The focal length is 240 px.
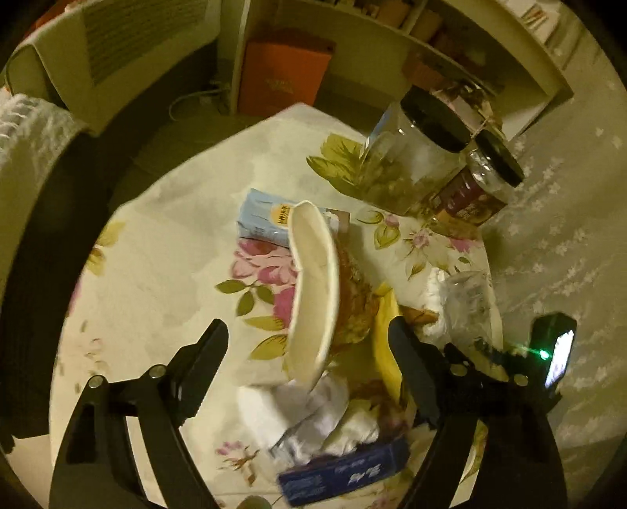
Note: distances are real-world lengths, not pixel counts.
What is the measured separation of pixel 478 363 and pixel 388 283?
0.168m

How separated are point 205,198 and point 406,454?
1.197 ft

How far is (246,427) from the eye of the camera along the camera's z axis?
18.0cm

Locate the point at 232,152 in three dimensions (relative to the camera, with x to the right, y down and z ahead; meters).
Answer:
(-0.111, -0.155, 0.316)

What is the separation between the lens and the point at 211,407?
18.0 cm

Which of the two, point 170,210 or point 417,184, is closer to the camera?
point 170,210

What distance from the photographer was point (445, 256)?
329mm

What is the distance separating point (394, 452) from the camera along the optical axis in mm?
157

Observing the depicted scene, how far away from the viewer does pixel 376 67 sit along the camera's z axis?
78.0 cm

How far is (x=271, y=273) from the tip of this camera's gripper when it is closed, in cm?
12.8

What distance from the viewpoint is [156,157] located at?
55.9cm

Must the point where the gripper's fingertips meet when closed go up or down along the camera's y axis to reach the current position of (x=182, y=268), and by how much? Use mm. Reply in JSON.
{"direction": "up", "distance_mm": 25}

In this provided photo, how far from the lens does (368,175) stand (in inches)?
11.89

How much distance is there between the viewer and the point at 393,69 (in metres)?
0.771

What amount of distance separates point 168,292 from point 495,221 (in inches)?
29.46

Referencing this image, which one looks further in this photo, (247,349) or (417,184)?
(417,184)

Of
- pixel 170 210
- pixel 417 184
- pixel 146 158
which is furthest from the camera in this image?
pixel 146 158

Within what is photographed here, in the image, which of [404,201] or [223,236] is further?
[404,201]

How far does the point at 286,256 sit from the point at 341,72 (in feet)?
3.332

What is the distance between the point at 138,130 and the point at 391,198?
26.88 inches

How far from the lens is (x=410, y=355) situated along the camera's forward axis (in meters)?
0.088

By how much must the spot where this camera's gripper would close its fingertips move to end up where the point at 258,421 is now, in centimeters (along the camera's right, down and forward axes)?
(-3.8, 8.9, 2.0)

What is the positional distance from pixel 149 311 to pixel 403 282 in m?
0.296

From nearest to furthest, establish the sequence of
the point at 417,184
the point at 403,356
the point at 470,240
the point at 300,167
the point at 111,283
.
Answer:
the point at 403,356
the point at 111,283
the point at 417,184
the point at 300,167
the point at 470,240

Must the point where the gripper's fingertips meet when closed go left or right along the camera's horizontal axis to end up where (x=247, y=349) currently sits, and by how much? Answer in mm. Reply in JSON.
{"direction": "left", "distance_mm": 58}

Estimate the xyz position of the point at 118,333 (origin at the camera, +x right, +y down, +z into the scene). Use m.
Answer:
(-0.192, 0.075, 0.178)

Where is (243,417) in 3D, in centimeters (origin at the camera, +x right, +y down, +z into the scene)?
(-6.0, 14.4, 17.9)
